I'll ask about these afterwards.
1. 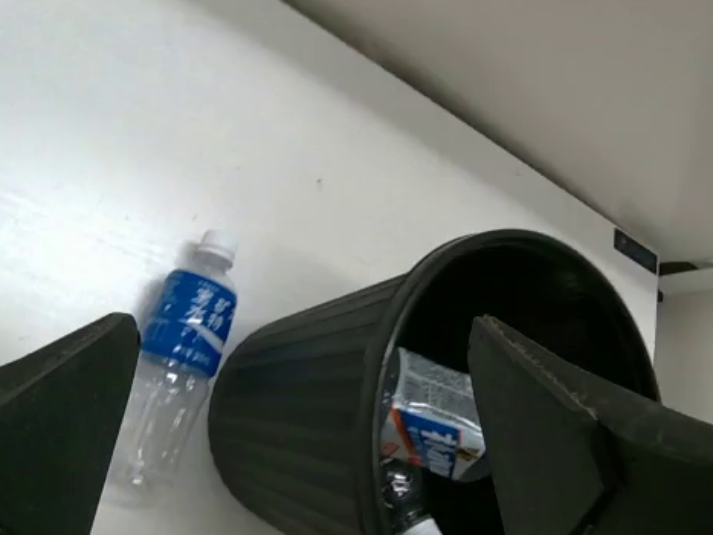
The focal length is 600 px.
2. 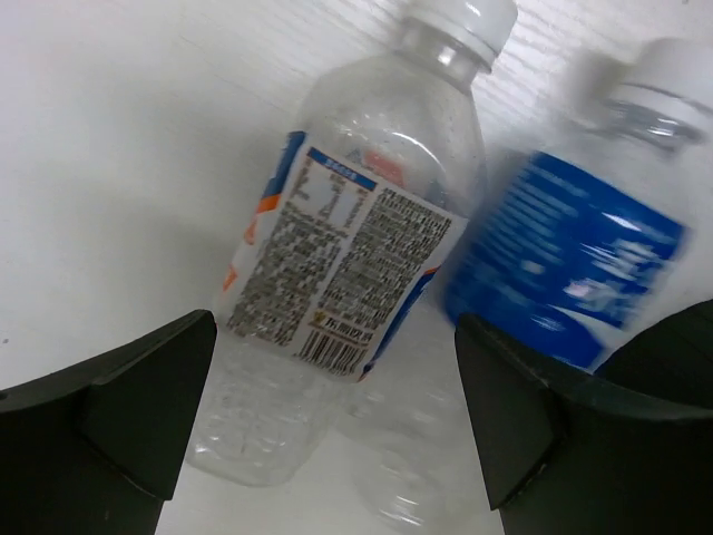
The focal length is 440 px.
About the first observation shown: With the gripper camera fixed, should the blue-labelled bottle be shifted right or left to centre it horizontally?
right
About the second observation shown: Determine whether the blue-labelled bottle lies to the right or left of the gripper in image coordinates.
right
